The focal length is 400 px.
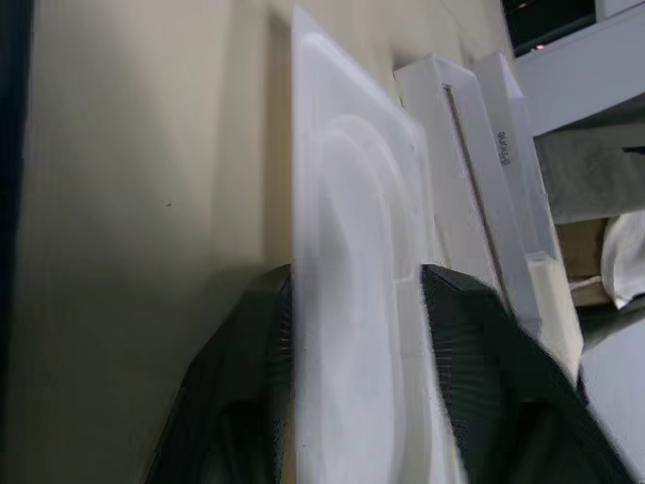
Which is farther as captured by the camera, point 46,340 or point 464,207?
point 464,207

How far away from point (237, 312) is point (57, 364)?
3.3cm

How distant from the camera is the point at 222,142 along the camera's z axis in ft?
0.33

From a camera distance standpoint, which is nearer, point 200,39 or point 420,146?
point 200,39

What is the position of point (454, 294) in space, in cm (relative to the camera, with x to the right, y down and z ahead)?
(2.8, 1.0, 8.2)

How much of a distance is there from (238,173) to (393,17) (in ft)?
0.57

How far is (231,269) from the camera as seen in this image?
94 mm

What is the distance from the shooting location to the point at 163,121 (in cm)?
8.7

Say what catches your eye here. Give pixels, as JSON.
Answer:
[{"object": "lid", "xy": [512, 140]}]

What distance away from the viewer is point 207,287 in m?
0.09

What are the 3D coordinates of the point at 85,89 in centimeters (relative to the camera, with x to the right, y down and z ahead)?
(-4.5, -3.0, 7.4)

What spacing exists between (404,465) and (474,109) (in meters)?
0.23

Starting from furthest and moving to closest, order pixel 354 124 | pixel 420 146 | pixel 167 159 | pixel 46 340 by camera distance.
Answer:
1. pixel 420 146
2. pixel 354 124
3. pixel 167 159
4. pixel 46 340

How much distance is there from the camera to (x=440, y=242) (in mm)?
218

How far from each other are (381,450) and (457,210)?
0.480ft

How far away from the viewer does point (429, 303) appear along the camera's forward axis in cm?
9.4

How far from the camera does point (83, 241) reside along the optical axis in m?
0.07

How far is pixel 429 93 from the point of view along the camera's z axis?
0.22 metres
